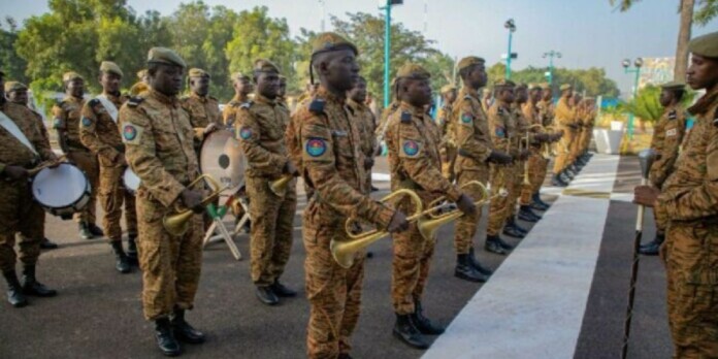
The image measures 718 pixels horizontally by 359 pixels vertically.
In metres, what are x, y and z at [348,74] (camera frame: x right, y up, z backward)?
(-0.06, 0.60, -2.79)

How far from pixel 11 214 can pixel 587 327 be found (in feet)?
16.7

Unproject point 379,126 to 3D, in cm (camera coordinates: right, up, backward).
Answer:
(42, 110, -1000)

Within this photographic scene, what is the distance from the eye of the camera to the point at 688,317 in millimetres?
2623

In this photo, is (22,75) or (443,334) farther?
(22,75)

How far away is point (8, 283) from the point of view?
172 inches

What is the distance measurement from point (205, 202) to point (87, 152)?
4363 mm

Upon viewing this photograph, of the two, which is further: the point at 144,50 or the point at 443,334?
the point at 144,50

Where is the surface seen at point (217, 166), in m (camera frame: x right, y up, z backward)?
(-1.50, 0.14, -5.12)

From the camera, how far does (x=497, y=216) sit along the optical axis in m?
6.14

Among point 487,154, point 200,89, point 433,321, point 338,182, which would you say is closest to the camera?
point 338,182

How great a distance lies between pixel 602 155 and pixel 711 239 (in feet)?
55.4

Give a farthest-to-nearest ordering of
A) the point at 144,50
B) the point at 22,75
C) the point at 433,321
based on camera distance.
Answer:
the point at 22,75
the point at 144,50
the point at 433,321

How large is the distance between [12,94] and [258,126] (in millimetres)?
3357

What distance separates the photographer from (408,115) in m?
3.53

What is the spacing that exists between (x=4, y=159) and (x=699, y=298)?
526 centimetres

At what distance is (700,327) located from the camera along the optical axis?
2.60 metres

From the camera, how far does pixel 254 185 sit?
14.7ft

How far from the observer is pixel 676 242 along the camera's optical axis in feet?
8.84

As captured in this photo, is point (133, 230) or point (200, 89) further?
point (200, 89)

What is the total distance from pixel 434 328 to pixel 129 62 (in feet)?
107

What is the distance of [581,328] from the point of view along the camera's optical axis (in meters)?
4.07

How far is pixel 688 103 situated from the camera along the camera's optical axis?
15320mm
